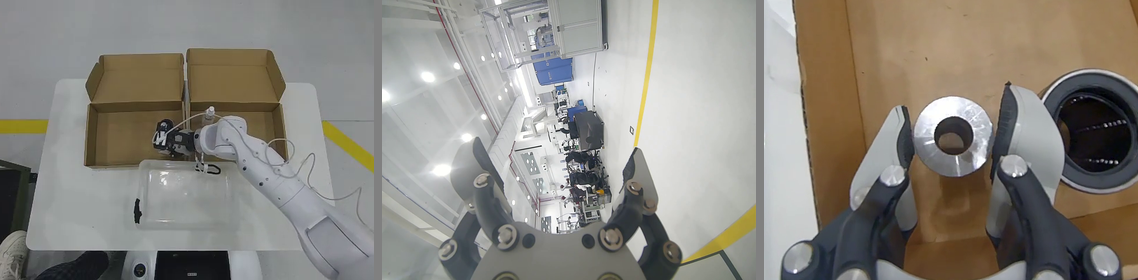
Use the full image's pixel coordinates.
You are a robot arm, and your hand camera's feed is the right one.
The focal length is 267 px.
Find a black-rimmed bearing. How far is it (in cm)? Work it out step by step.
Position in the image: (1099, 181)
Endpoints: (1088, 69), (1120, 190)
Size in pixels = √((1120 - 1088)² + (190 - 69)²) = 125 px
Actual size ≈ 5.1 cm
Distance = focal length × actual size / size in pixels = 267 × 5.1 / 125 = 10.9 cm
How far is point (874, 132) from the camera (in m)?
0.176
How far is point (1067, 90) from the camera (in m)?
0.111
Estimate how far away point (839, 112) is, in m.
0.147
